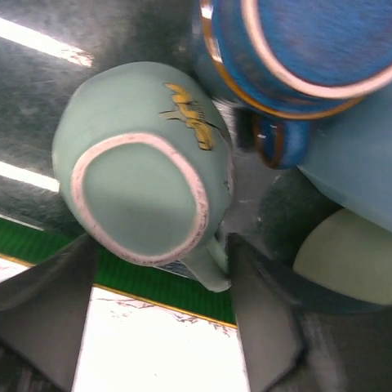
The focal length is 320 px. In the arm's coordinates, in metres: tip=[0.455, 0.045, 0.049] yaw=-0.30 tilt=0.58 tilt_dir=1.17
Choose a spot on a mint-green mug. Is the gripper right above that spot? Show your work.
Mint-green mug: at (140, 175)
Going straight down, the gripper lands at: (160, 216)
Offset right in the image ≈ -0.006 m
Offset up in the image ≈ 0.040 m
Image right, in the arm's axes = (cos(yaw), sin(yaw)) = (cos(-0.30), sin(-0.30)) = (0.955, -0.296)
Image up, in the arm's axes = (-sin(yaw), cos(yaw)) = (0.296, 0.955)
Move = offset right × image right + offset up × image up = -0.006 × (0.955, -0.296) + 0.040 × (0.296, 0.955) = (0.006, 0.040) m
Goal = tip + move = (0.455, 0.045) + (0.006, 0.040) = (0.461, 0.085) m
Length of the move = √(0.006² + 0.040²) = 0.040 m
Lined up (within 0.02 m)? 0.040 ≥ 0.02, so no
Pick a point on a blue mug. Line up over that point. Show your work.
Blue mug: at (319, 42)
Going straight down, the gripper lands at: (160, 216)
Offset right in the image ≈ 0.038 m
Offset up in the image ≈ 0.076 m
Image right, in the arm's axes = (cos(yaw), sin(yaw)) = (cos(-0.30), sin(-0.30)) = (0.955, -0.296)
Image up, in the arm's axes = (-sin(yaw), cos(yaw)) = (0.296, 0.955)
Move = offset right × image right + offset up × image up = 0.038 × (0.955, -0.296) + 0.076 × (0.296, 0.955) = (0.059, 0.061) m
Goal = tip + move = (0.455, 0.045) + (0.059, 0.061) = (0.514, 0.106) m
Length of the move = √(0.059² + 0.061²) = 0.085 m
Already lined up (within 0.02 m)? 0.085 ≥ 0.02, so no
